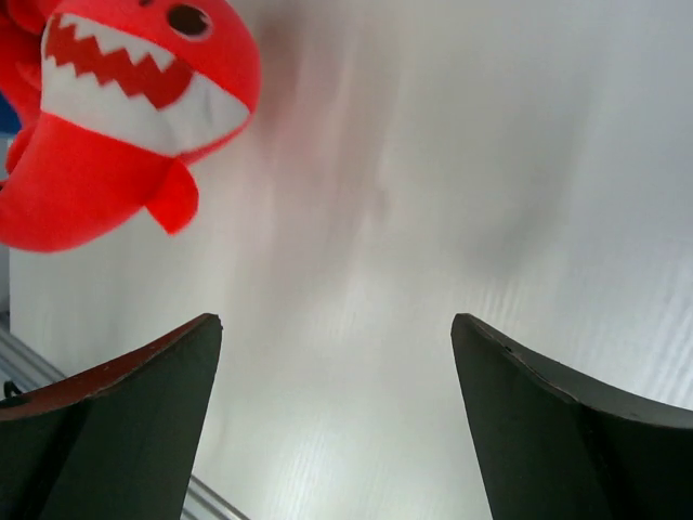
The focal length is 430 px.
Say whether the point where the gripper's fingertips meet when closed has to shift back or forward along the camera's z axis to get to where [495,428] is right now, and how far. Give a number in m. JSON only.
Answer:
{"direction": "back", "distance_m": 0.040}

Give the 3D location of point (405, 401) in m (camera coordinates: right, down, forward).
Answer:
(0.042, 0.097, 0.300)

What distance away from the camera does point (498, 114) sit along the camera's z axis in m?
0.245

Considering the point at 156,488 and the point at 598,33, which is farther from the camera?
the point at 598,33

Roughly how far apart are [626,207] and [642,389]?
9.8 cm

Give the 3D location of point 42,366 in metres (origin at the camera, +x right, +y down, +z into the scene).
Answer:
(-0.419, 0.142, 0.579)

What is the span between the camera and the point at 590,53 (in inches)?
8.60

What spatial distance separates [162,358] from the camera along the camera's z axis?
10.0 cm

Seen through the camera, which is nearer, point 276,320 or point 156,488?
point 156,488

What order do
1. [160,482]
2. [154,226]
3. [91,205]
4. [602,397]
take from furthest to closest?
[154,226]
[91,205]
[160,482]
[602,397]

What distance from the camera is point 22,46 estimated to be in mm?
399

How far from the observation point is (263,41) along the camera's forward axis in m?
0.322

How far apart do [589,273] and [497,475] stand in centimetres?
16.3

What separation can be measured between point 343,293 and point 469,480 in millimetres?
153

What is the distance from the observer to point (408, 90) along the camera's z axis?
270mm

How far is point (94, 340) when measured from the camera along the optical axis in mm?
502

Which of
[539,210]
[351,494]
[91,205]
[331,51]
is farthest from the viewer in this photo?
[351,494]

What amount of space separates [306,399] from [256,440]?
7.9 cm

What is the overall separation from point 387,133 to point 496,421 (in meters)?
0.215

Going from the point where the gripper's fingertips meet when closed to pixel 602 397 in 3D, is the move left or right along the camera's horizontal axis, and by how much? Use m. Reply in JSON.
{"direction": "right", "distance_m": 0.052}

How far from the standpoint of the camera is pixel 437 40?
257mm

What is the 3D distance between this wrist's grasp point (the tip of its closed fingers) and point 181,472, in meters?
0.065

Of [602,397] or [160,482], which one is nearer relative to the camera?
[602,397]

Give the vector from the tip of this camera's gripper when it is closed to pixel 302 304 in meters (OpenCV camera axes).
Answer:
(-0.031, 0.012, 0.186)

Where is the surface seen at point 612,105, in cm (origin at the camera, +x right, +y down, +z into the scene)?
(13.7, -8.1, 21.6)

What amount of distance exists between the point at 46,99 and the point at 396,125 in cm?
19.4

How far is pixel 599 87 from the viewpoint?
0.218m
